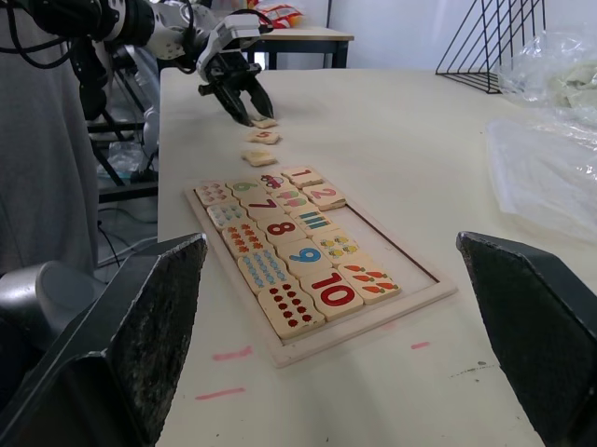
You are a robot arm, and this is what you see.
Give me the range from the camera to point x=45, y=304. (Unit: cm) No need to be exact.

approximately 35 centimeters

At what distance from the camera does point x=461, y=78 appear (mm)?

approximately 806 millimeters

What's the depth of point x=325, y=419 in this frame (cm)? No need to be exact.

approximately 16 centimeters

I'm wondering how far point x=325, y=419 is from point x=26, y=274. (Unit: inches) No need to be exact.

approximately 14 inches

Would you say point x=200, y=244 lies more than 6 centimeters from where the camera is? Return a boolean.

true

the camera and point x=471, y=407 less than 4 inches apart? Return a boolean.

false

